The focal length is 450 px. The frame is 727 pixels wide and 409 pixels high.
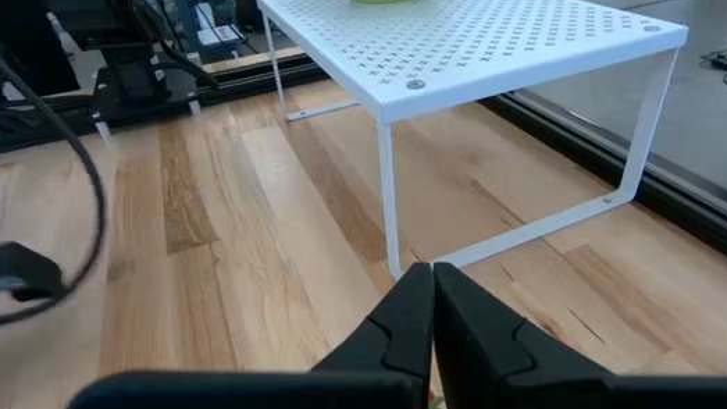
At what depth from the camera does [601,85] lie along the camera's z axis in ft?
8.440

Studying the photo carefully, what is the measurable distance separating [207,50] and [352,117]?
2723mm

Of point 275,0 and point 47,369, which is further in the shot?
point 275,0

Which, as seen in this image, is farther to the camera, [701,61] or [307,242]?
[701,61]

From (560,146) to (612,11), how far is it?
0.140 m

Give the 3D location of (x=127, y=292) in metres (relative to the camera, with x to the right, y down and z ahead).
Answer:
(-0.169, 0.064, 0.334)

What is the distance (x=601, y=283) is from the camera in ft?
0.959

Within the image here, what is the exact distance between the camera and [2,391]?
0.277m

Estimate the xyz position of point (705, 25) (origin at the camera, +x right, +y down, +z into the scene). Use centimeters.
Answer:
(261.8, -136.7, 324.3)

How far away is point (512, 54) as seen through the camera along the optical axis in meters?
0.265

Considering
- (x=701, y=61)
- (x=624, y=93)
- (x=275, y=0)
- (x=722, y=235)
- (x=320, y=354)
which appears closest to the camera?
(x=320, y=354)

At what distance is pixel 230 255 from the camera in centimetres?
35.5

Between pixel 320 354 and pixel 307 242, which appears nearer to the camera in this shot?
pixel 320 354

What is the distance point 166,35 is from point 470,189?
1.431ft

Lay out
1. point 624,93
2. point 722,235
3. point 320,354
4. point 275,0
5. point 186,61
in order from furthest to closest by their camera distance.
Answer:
1. point 624,93
2. point 186,61
3. point 275,0
4. point 722,235
5. point 320,354

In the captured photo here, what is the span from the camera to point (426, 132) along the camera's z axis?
0.487 m

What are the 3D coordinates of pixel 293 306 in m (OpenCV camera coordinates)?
(-0.046, 0.069, 0.306)

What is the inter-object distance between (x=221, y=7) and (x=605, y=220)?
3621 mm

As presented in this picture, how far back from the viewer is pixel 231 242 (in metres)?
0.367

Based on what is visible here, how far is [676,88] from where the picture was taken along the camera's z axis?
2.555m

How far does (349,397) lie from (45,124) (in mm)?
635

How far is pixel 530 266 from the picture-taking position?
31.1 cm

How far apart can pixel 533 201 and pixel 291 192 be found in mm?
214
